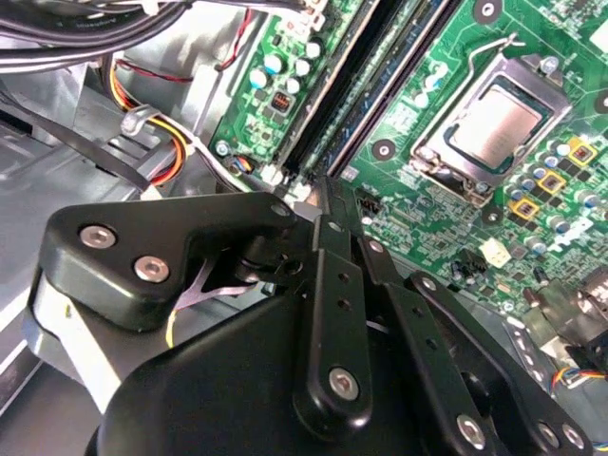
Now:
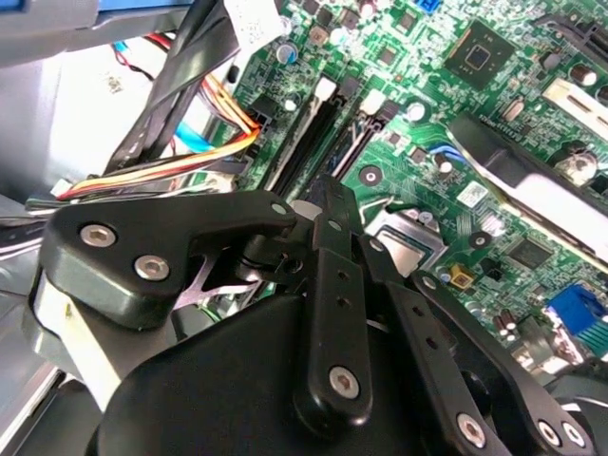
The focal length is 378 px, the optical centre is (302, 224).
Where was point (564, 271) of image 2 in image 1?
out of view
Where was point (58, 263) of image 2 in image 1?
on the gripper
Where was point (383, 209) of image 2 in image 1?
[499, 53]
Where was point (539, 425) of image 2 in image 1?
on the gripper
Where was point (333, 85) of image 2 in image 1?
out of view
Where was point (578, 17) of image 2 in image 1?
out of view
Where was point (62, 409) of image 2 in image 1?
hidden
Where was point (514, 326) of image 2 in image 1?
out of view
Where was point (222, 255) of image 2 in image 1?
on the gripper
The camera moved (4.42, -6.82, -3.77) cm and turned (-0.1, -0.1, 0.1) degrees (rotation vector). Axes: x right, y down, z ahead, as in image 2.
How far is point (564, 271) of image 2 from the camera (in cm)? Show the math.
Match in image 1: out of view, so can't triangulate
Depth by eye ≈ 22.0 cm
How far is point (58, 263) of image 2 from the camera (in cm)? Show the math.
Match in image 1: it moves with the camera, so can't triangulate
Depth by eye ≈ 7.0 cm
